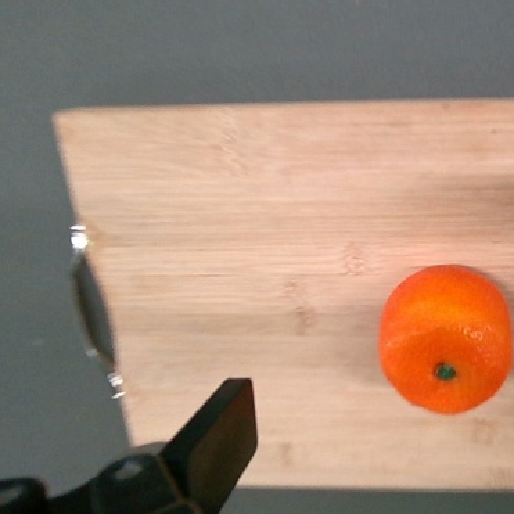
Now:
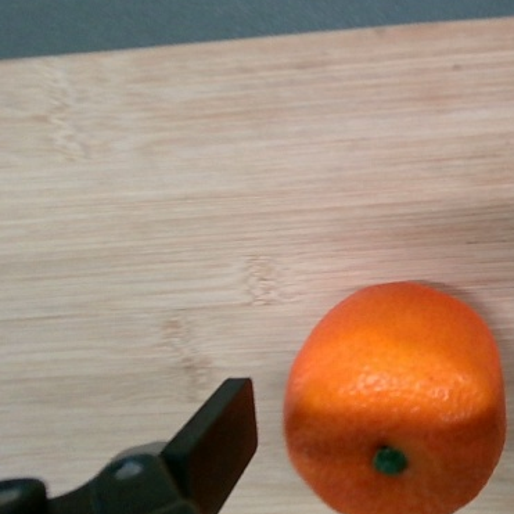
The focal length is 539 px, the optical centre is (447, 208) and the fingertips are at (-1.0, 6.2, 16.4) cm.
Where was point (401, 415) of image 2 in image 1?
[454, 346]
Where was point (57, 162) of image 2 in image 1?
[225, 176]
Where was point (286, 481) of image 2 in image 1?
[359, 389]
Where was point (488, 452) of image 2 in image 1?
[502, 370]
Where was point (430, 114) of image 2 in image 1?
[474, 160]
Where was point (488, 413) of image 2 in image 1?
[504, 348]
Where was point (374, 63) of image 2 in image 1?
[441, 125]
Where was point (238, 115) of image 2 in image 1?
[348, 153]
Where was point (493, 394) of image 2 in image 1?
[508, 338]
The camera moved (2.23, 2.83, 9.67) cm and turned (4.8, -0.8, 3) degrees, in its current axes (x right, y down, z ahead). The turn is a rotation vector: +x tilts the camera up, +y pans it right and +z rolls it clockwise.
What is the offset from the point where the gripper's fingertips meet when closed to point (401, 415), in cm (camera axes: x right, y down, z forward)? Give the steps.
Match in image 1: (454, 346)
Lens distortion: small
Corrected for the turn = (454, 346) rotated by (-4.8, 0.8, -3) degrees = (470, 395)
Disparity in x = 470 - 401 = 69 px
Pixels from centre = 470 - 447 = 23 px
Depth = (focal length · move right - pixels from centre · move ahead) / disparity = (539 · 2.23 - 23 · 9.67) / 69 = (1201.97 - 222.41) / 69 = 979.56 / 69 = 14.2 cm
Right of the camera = (x - centre x) · depth / focal length = (401 - 447) · 14.2 / 539 = -1.2 cm
Down from the camera = (y - centre y) · depth / focal length = (415 - 208) · 14.2 / 539 = 5.5 cm
Offset = (right, down, depth) - fingertips = (-1.2, 5.5, 14.2) - (-1.0, 6.2, 16.4) = (-0.2, -0.7, -2.2) cm
Would closing now pinch that exact spot? yes
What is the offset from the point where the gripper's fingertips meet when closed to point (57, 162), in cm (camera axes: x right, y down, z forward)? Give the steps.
Match in image 1: (225, 176)
Lens distortion: small
Corrected for the turn = (225, 176) rotated by (-4.8, 0.8, -3) degrees = (234, 233)
Disparity in x = 234 - 57 = 177 px
Pixels from centre = 234 - 447 = -213 px
Depth = (focal length · move right - pixels from centre · move ahead) / disparity = (539 · 2.23 - (-213) · 9.67) / 177 = (1201.97 - (-2059.71)) / 177 = 3261.68 / 177 = 18.4 cm
Right of the camera ≈ -13.5 cm
Down from the camera ≈ -1.6 cm
Offset = (right, down, depth) - fingertips = (-13.5, -1.6, 18.4) - (-1.0, 6.2, 16.4) = (-12.5, -7.8, 2.0) cm
Would closing now pinch that exact spot? no
